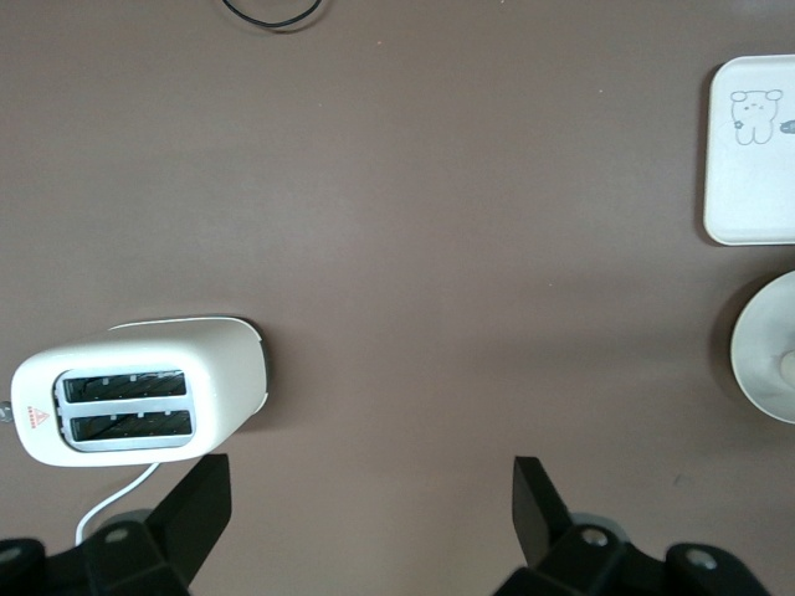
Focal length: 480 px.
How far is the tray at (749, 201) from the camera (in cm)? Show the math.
True size: about 21.9 cm
Edges: (749, 57), (749, 243)
Size in pixels = 243 - 57 = 186 px
Depth = focal length * true size / size in pixels = 480 * 21.9 / 186 = 56.5 cm
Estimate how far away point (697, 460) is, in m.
0.629
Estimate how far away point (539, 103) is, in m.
0.584
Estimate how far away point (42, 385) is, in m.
0.481
